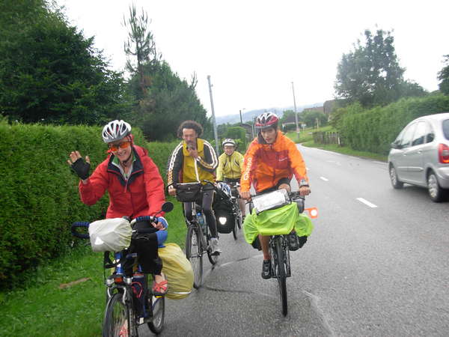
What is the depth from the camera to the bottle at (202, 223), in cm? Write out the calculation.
Edge pixels: (199, 212), (204, 232)
Actual size parallel to the image plane: about 23.3 cm
Apparent size = sqrt((204 - 199)^2 + (232 - 212)^2) = 21 px
Focal length: about 490 px
Depth = focal length * actual size / apparent size = 490 * 23.3 / 21 = 543.7 cm
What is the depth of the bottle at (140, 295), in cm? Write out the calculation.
Edge pixels: (138, 271), (141, 317)
Actual size parallel to the image plane: about 31.6 cm
Apparent size = sqrt((141 - 138)^2 + (317 - 271)^2) = 46 px
Depth = focal length * actual size / apparent size = 490 * 31.6 / 46 = 336.6 cm
